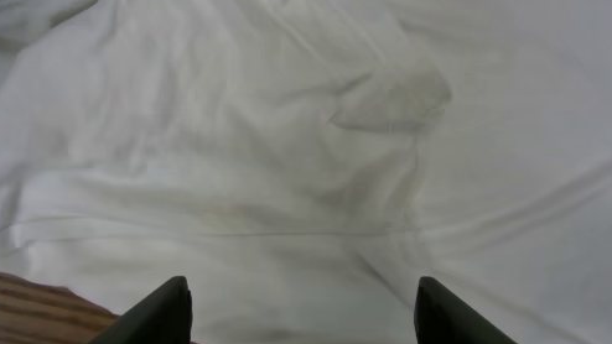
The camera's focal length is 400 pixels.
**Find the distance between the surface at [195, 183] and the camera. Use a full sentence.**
The distance from the camera to the surface at [195, 183] is 0.196 m.

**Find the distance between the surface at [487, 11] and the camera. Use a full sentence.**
The distance from the camera to the surface at [487, 11] is 0.243 m.

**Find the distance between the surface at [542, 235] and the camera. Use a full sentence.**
The distance from the camera to the surface at [542, 235] is 0.285 m.

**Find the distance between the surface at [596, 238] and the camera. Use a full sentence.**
The distance from the camera to the surface at [596, 238] is 0.306 m.

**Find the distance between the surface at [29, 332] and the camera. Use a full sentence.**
The distance from the camera to the surface at [29, 332] is 0.179 m.

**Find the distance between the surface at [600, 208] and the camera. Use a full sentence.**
The distance from the camera to the surface at [600, 208] is 0.303 m.

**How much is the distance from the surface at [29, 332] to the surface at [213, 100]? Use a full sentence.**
The straight-line distance between the surface at [29, 332] and the surface at [213, 100] is 0.132 m.

